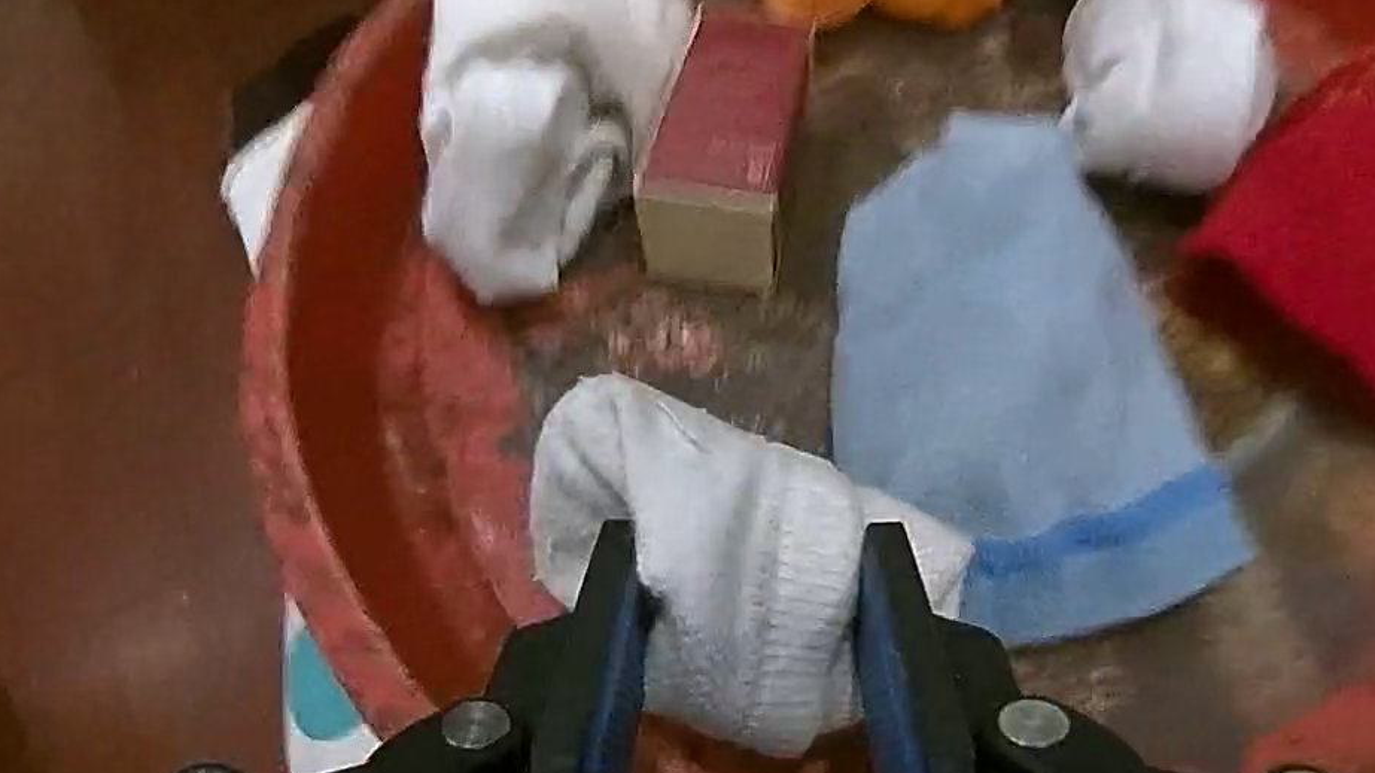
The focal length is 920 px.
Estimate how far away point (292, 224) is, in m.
0.16
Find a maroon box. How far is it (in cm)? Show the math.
Position in the image: (735, 142)
Edges: (654, 137), (785, 158)
Apparent span = sqrt((785 - 654)^2 + (158 - 137)^2) = 133 px
Physical span ≈ 2.7 cm
Distance from the camera = focal length * physical span / apparent span = 920 * 2.7 / 133 = 18.7 cm
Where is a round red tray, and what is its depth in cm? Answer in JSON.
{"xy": [309, 349], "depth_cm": 15.3}
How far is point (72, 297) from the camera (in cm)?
105.3
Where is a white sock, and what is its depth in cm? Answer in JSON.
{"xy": [741, 572], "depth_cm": 11.0}
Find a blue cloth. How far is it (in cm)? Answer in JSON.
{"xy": [994, 349], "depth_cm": 14.3}
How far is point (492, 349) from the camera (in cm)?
18.8
